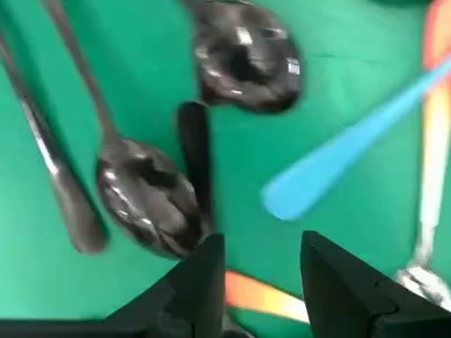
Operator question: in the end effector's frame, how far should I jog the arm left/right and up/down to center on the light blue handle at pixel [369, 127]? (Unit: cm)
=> 5.6 right, 2.4 up
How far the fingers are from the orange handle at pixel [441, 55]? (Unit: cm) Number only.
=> 11.7
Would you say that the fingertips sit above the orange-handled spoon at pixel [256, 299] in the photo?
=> yes
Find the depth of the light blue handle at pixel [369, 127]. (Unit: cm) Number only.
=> 16.3
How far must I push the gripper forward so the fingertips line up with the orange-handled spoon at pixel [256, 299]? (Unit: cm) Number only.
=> 6.3
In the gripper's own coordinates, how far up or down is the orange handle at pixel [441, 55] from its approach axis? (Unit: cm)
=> 5.6 up
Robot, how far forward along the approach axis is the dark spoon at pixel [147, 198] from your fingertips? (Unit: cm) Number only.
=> 6.3
